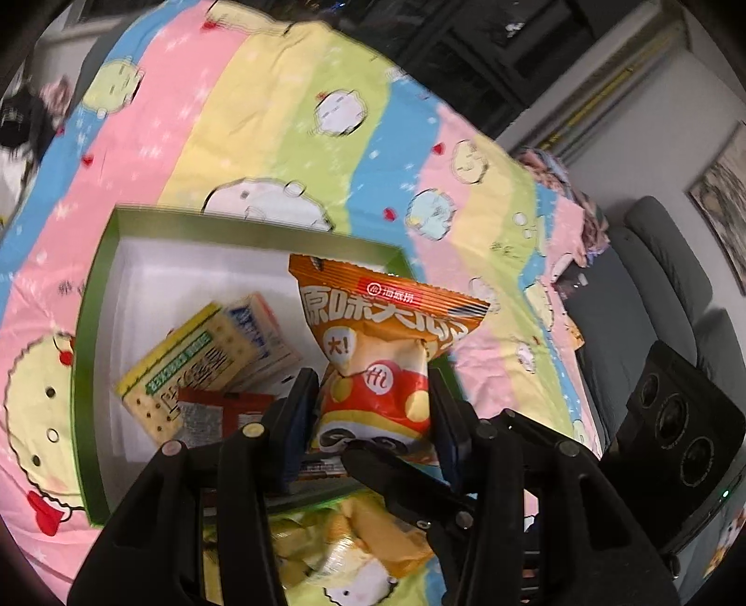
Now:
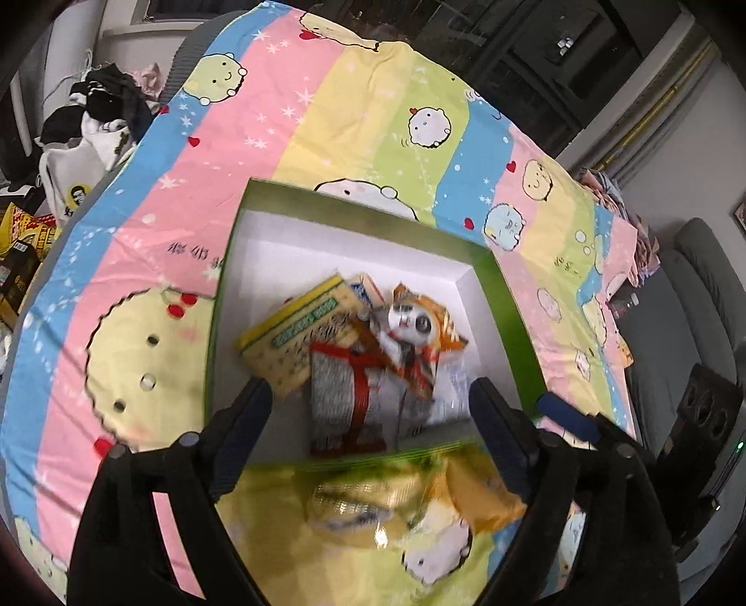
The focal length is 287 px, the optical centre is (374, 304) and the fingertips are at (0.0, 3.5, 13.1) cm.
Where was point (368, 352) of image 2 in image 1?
[248, 391]
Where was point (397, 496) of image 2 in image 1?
[292, 546]
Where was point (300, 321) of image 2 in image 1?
[173, 362]
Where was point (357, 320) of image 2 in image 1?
[235, 354]
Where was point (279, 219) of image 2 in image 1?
[158, 243]
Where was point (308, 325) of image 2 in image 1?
[182, 365]
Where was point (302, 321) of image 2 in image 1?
[175, 362]
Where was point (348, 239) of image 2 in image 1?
[238, 255]
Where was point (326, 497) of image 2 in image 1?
[213, 550]
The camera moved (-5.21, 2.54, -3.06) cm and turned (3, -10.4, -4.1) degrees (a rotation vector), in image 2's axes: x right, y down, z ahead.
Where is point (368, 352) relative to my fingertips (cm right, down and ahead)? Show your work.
Match in image 1: (248, 391)
Lens distortion: too large to triangulate
Depth by eye ≈ 21.2 cm
Right of the camera = (x - centre x) * depth / focal length = (368 - 374) * 21.2 / 287 = -0.4 cm
Down from the camera = (y - centre y) * depth / focal length = (352 - 304) * 21.2 / 287 = 3.5 cm
From the fingertips = (right, down, depth) - fingertips = (-0.4, 3.5, 21.2) - (0.0, 3.5, 13.1) = (-0.4, 0.0, 8.1) cm
Between the fingers? no
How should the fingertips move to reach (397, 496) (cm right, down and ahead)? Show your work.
Match in image 1: (292, 546)
Lens distortion: too large to triangulate
Depth by eye ≈ 14.3 cm
Right of the camera ≈ 1.4 cm
Down from the camera ≈ 11.5 cm
From the fingertips = (right, down, depth) - fingertips = (1.4, 11.5, 14.3) - (0.0, 3.5, 13.1) = (1.4, 8.0, 1.2) cm
Between the fingers? no
